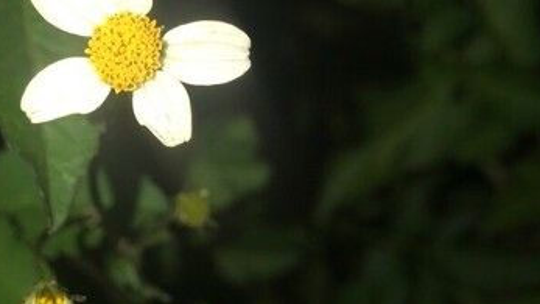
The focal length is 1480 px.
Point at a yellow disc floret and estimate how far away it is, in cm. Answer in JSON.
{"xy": [126, 50], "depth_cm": 19.6}
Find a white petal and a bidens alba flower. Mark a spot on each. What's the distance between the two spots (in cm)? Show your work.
White petal: pixel (64, 91), depth ≈ 18.7 cm
Bidens alba flower: pixel (125, 49), depth ≈ 19.6 cm
Offset across the image ≈ 1.0 cm
Depth offset = 19.6 - 18.7 = 0.9 cm
Total distance = √(offset across the image² + depth offset²) = √(1.0² + 0.9²) = 1.3 cm
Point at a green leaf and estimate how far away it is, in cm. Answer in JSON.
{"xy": [28, 41], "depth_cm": 19.2}
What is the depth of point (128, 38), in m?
0.197
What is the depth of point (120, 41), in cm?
19.6
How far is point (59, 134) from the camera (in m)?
0.182
